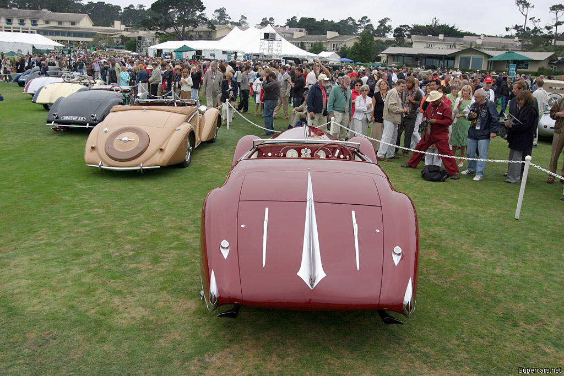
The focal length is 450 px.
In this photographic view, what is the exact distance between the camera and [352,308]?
10.4ft

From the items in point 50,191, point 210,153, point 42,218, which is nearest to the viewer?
point 42,218

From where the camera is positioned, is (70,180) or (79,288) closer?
(79,288)

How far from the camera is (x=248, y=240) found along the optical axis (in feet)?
11.4

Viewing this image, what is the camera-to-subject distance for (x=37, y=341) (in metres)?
3.33

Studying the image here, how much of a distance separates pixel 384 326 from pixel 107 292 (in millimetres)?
2495

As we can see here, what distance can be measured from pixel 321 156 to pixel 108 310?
3.04 metres

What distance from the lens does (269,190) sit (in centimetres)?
381

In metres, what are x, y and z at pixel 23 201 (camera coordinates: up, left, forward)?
(-0.19, 3.78, 6.56)

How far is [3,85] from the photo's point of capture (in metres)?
25.5

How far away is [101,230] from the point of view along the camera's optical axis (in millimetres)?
5570

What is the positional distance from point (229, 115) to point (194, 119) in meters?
5.65

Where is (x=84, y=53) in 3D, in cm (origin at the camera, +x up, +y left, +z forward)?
(1557, 2288, 5194)

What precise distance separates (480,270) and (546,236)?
1.82 m

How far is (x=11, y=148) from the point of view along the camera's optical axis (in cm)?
1004

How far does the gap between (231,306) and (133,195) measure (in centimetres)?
386

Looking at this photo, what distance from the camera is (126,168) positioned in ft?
24.9

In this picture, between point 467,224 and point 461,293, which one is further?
point 467,224

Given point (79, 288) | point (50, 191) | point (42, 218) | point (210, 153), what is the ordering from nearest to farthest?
point (79, 288) → point (42, 218) → point (50, 191) → point (210, 153)

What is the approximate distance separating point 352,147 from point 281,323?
2.28 m

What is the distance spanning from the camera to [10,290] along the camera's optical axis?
405 centimetres

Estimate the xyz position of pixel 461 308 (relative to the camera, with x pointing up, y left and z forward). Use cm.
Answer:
(-109, -163, 408)
